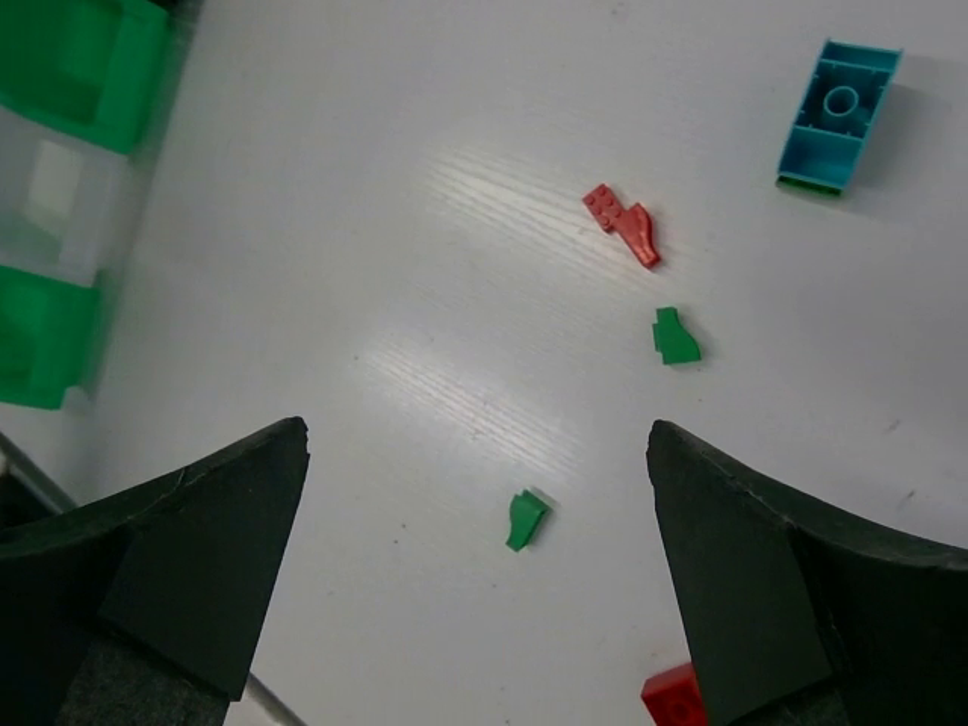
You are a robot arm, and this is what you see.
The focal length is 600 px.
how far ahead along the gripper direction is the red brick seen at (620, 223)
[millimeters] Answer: 196 mm.
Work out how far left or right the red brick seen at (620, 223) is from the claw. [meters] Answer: Right 0.075 m.
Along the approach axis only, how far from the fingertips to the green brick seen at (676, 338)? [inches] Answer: 5.4 in.
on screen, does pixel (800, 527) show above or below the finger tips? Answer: Below.
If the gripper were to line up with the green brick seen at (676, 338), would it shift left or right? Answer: Right.
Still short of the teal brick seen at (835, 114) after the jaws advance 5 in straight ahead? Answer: Yes.
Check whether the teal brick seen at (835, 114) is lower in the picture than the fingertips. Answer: No.
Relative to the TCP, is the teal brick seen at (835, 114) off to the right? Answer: Yes.
